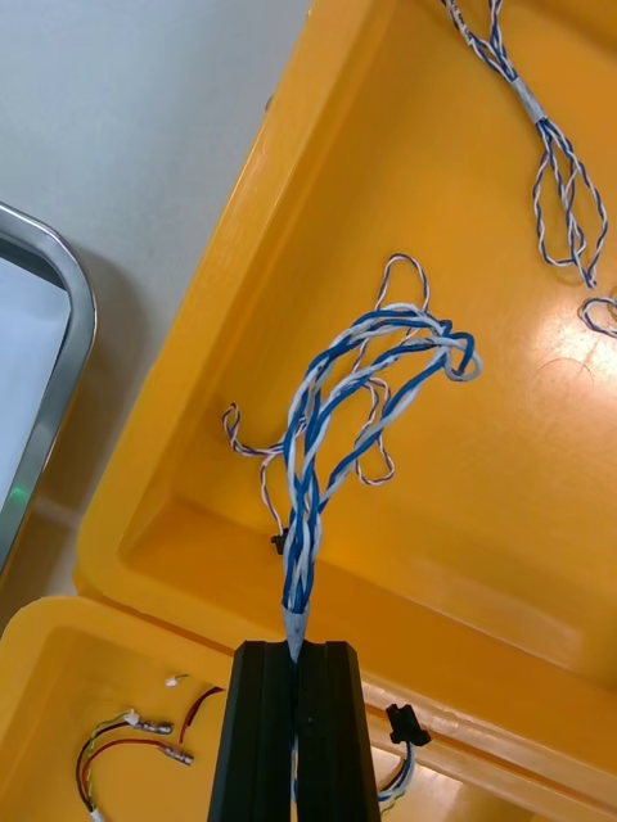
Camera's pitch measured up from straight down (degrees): 14
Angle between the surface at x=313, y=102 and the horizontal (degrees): 1
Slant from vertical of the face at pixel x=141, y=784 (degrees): 89
